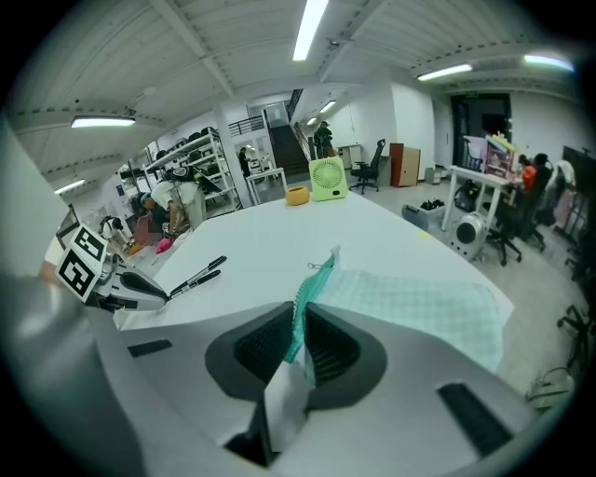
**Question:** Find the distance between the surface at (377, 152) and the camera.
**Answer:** About 2.38m

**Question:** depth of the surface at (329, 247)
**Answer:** About 0.28m

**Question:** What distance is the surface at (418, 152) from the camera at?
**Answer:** About 2.30m

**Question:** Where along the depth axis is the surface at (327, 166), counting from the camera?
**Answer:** About 0.51m

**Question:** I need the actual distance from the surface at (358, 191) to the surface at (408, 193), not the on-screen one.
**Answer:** About 1.04m

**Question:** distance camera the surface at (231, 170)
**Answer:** About 3.04m

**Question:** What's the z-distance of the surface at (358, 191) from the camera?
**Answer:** About 2.85m

